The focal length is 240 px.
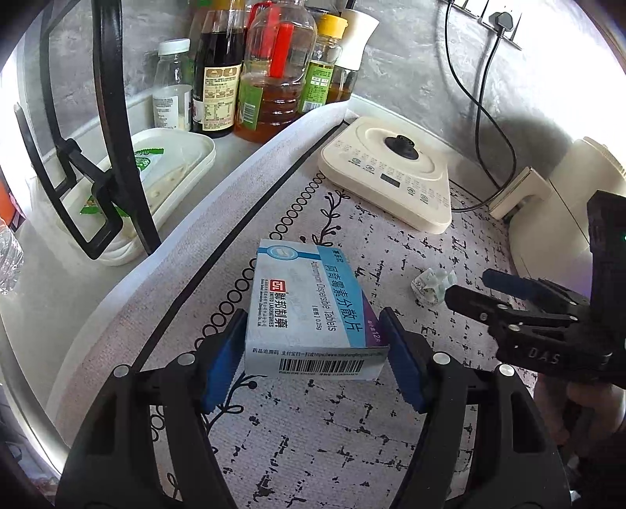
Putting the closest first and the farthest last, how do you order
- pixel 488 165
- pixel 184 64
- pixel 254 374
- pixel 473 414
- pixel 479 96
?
1. pixel 254 374
2. pixel 473 414
3. pixel 184 64
4. pixel 479 96
5. pixel 488 165

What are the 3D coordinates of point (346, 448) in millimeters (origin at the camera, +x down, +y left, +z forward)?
(129, -22, 117)

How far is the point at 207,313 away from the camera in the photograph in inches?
5.98

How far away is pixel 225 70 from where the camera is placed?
0.20 m

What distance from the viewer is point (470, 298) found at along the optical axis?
13.6cm

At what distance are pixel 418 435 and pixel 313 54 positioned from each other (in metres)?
0.43

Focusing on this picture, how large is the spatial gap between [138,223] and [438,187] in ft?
1.06

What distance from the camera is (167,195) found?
179 mm

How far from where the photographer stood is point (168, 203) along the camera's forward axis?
0.17 m

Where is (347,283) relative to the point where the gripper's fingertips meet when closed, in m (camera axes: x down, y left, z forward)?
(-0.016, -0.021, 0.010)

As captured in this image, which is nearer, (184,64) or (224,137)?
(184,64)

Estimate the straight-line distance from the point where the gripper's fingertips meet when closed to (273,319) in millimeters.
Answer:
35

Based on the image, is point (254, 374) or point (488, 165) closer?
point (254, 374)

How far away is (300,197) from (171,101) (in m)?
0.21

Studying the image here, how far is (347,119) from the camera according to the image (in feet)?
1.27

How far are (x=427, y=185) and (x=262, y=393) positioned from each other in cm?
28.7

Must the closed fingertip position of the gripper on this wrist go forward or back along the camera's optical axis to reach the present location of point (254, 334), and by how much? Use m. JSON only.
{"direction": "back", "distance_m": 0.040}

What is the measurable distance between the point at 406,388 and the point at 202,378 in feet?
0.23

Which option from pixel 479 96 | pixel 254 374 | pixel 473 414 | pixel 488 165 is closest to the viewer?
pixel 254 374

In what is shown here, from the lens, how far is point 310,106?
0.994 feet

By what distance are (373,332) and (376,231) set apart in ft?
0.50

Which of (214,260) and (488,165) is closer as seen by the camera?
(214,260)

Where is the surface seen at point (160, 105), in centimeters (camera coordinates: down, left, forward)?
(-18.0, 18.8, 21.4)

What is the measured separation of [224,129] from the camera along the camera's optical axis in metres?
0.27

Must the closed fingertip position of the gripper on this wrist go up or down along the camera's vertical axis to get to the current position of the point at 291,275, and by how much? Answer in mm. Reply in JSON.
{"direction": "up", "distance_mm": 21}

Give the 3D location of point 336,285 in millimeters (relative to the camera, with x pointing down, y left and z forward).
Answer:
(20, -14, 136)

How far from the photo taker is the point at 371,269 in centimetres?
21.0
